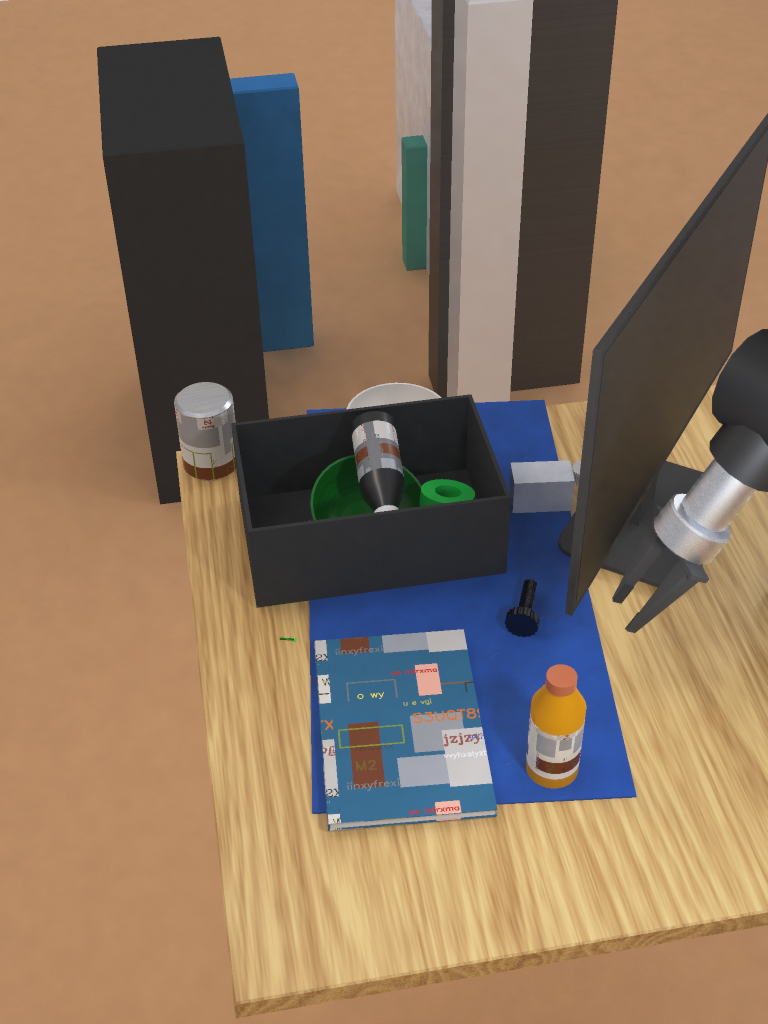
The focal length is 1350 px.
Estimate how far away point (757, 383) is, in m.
1.087
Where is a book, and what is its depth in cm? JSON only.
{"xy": [401, 731], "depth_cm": 142.5}
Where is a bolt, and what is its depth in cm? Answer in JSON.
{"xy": [524, 613], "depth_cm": 151.5}
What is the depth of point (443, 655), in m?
1.505
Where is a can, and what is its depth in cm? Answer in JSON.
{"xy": [206, 430], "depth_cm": 169.9}
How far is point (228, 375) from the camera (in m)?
2.918
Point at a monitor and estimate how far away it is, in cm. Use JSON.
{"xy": [661, 377], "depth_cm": 147.2}
